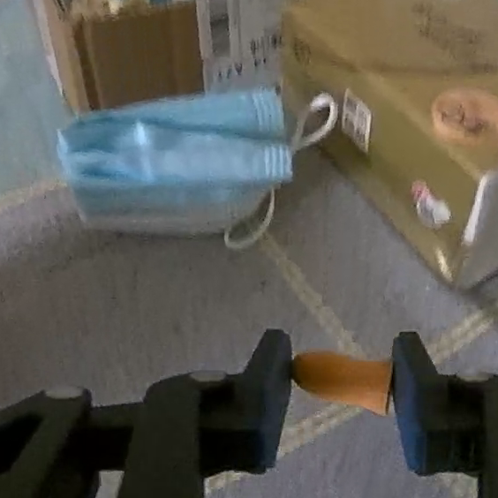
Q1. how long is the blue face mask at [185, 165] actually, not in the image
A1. ~80 millimeters.

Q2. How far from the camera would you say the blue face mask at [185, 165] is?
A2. ~221 millimeters.

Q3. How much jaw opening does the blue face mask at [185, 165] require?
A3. ~52 millimeters.

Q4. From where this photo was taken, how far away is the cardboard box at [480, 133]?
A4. ~215 millimeters.

